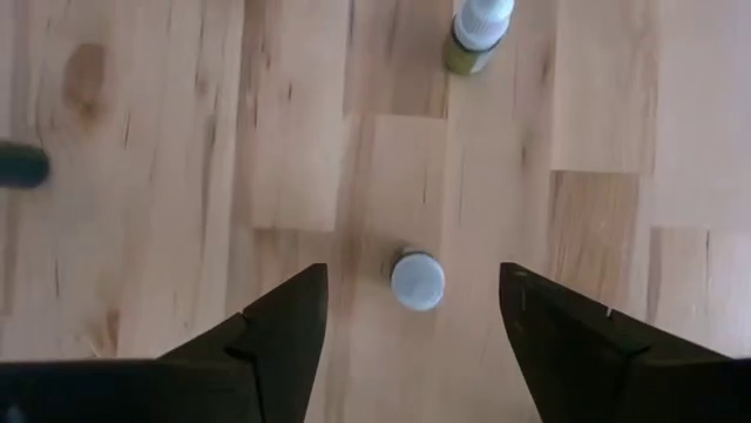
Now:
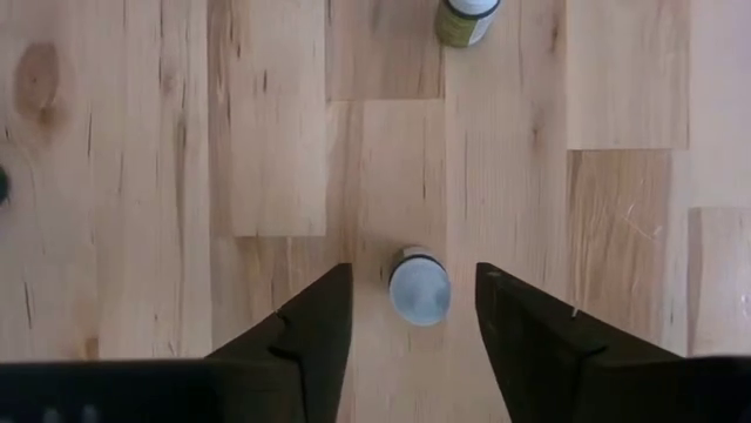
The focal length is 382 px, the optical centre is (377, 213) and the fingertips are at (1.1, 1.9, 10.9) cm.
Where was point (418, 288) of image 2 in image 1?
[416, 281]
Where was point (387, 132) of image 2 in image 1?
[395, 143]
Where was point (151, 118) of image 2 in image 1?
[185, 116]
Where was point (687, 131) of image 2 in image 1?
[652, 158]
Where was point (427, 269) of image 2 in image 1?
[425, 264]
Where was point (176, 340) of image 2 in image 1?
[191, 318]
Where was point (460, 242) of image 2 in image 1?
[453, 243]
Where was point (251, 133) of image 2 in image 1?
[274, 136]
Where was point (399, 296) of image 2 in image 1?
[399, 287]
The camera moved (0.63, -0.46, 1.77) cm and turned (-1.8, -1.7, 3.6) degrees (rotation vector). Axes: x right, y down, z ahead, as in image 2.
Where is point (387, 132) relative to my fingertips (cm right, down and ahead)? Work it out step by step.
Match in image 1: (395, 143)
Lens distortion: small
Corrected for the turn = (395, 143) rotated by (1.8, 1.7, -3.6) degrees = (402, 129)
Disparity in x = 402 − 387 = 15 px
Pixels from centre = 402 − 377 = 25 px
Depth = (focal length × move right − pixels from centre × move ahead) ÷ disparity = (382 × 0.63 − 25 × 1.77) ÷ 15 = (240.66 − 44.25) ÷ 15 = 196.41 ÷ 15 = 13.1 cm
Right of the camera = (x − centre x) × depth ÷ focal length = (387 − 377) × 13.1 ÷ 382 = 0.3 cm
Down from the camera = (y − centre y) × depth ÷ focal length = (132 − 213) × 13.1 ÷ 382 = -2.8 cm
From the fingertips = (right, down, depth) − fingertips = (0.3, -2.8, 13.1) − (1.1, 1.9, 10.9) = (-0.8, -4.7, 2.2) cm
Between the fingers? no
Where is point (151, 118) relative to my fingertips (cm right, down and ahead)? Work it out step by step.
Match in image 1: (185, 116)
Lens distortion: small
Corrected for the turn = (185, 116) rotated by (1.8, 1.7, -3.6) degrees = (192, 117)
Disparity in x = 192 − 151 = 41 px
Pixels from centre = 192 − 377 = -185 px
Depth = (focal length × move right − pixels from centre × move ahead) ÷ disparity = (382 × 0.63 − (-185) × 1.77) ÷ 41 = (240.66 − (-327.45)) ÷ 41 = 568.11 ÷ 41 = 13.9 cm
Right of the camera = (x − centre x) × depth ÷ focal length = (151 − 377) × 13.9 ÷ 382 = -8.2 cm
Down from the camera = (y − centre y) × depth ÷ focal length = (118 − 213) × 13.9 ÷ 382 = -3.5 cm
From the fingertips = (right, down, depth) − fingertips = (-8.2, -3.5, 13.9) − (1.1, 1.9, 10.9) = (-9.3, -5.4, 3.0) cm
Between the fingers? no
